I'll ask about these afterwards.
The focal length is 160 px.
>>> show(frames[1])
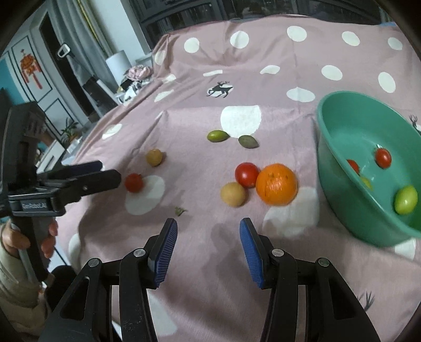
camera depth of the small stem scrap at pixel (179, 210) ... 196 mm
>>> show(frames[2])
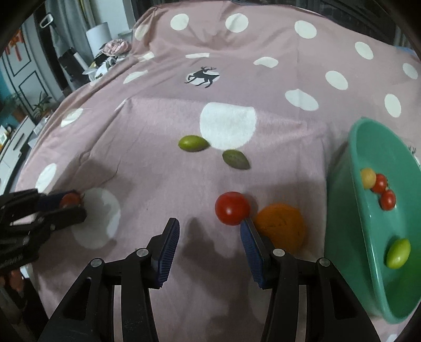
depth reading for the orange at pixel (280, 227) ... 101 mm
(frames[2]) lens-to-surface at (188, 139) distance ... 179 mm
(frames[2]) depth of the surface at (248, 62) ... 332 mm
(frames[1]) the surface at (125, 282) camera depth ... 51 mm
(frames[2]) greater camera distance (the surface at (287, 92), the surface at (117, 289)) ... the surface at (287, 92)
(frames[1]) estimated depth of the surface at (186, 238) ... 170 mm
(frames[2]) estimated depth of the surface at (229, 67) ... 315 mm
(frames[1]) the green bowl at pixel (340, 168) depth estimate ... 95 mm
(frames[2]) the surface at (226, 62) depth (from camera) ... 333 mm
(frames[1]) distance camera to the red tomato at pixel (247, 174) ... 177 mm
